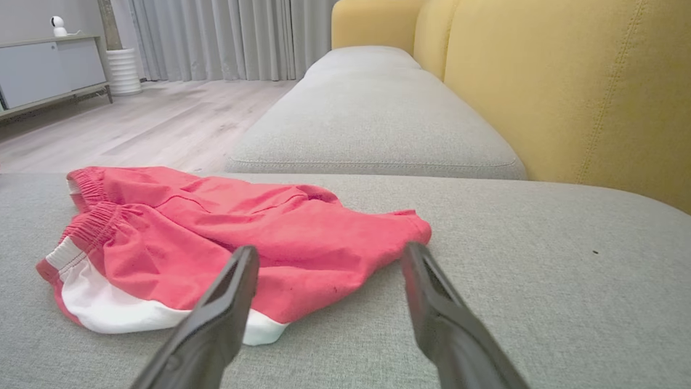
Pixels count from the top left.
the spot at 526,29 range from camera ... 77.2 centimetres.
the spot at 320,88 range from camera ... 104.8 centimetres.
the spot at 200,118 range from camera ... 231.2 centimetres.
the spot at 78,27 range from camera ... 285.2 centimetres.
